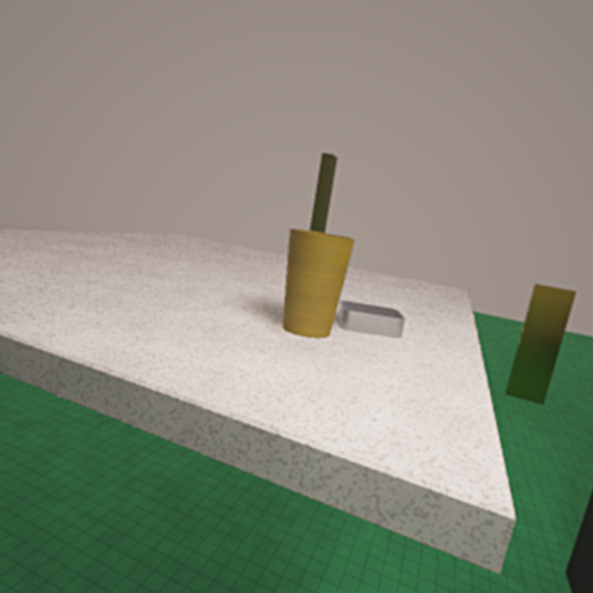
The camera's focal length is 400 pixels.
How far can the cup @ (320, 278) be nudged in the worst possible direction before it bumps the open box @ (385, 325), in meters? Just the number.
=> 0.020
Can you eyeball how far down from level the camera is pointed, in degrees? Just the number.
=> 11
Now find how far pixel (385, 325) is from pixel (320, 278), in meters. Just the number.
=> 0.099
